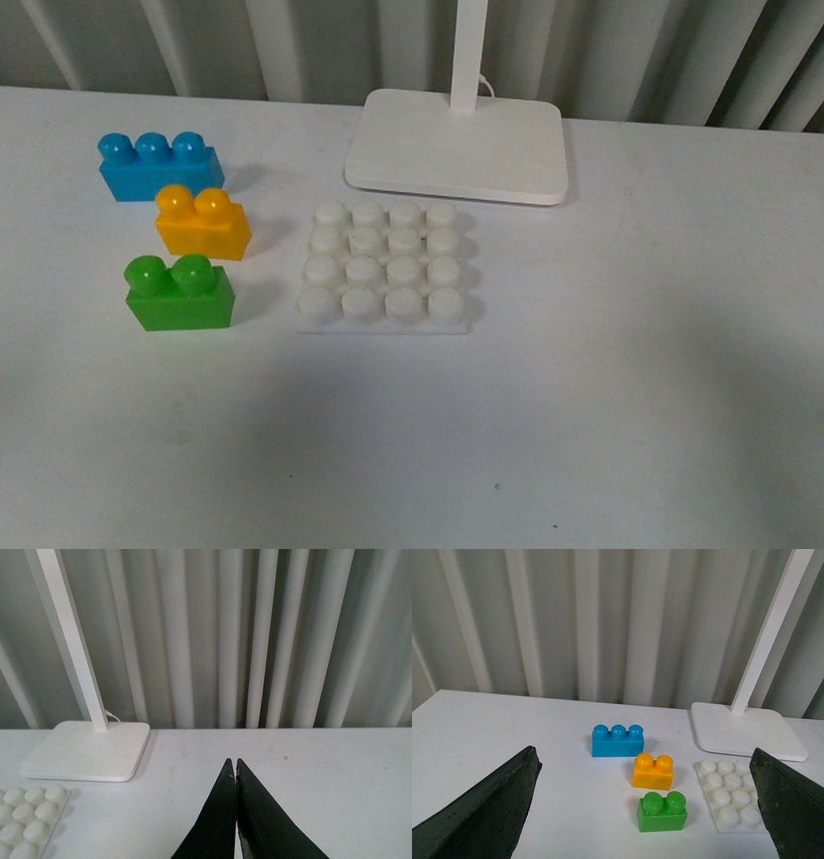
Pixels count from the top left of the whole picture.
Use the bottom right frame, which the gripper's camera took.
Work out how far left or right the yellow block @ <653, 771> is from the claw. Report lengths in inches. right: 2.0
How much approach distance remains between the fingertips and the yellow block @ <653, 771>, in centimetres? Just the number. 23.4
